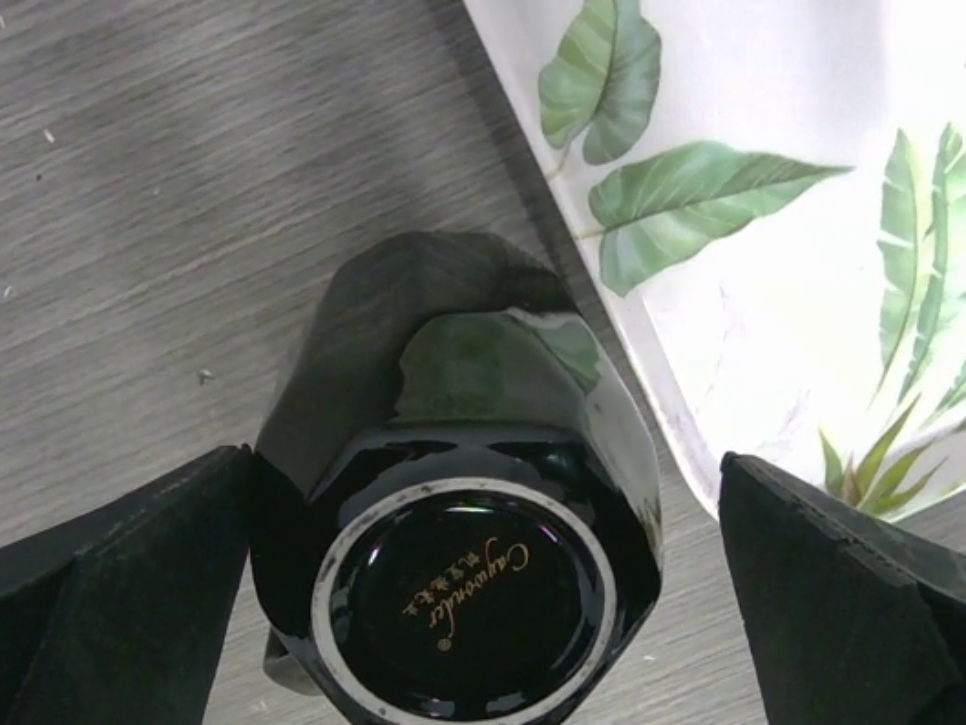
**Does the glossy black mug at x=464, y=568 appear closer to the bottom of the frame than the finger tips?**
Yes.

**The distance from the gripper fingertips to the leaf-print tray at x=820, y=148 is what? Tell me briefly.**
Something like 131 mm.

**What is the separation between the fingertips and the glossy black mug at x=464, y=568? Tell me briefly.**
35 mm.

